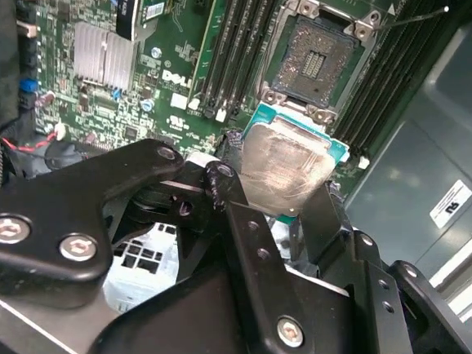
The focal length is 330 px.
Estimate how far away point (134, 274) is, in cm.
29.2
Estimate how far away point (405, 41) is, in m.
0.248
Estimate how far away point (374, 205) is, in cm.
28.7
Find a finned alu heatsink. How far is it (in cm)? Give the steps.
Pixel: (104, 55)
Edge pixels: (74, 48), (134, 65)
Apparent size = √((134 - 74)² + (65 - 48)²) = 62 px
Real size ≈ 4.6 cm
Depth = focal length · real size / apparent size = 330 · 4.6 / 62 = 24.5 cm
